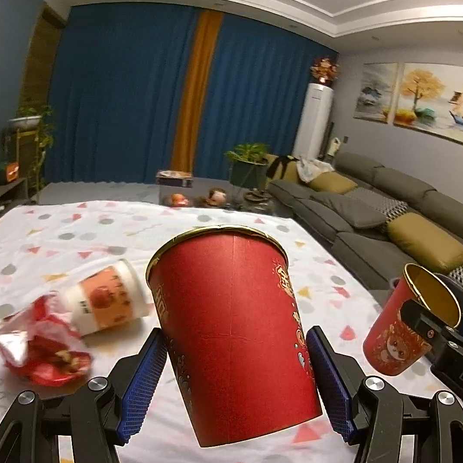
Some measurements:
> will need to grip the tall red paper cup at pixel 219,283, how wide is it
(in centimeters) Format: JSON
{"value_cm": 5.4}
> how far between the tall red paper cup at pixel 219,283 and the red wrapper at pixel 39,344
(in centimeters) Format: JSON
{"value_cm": 17.9}
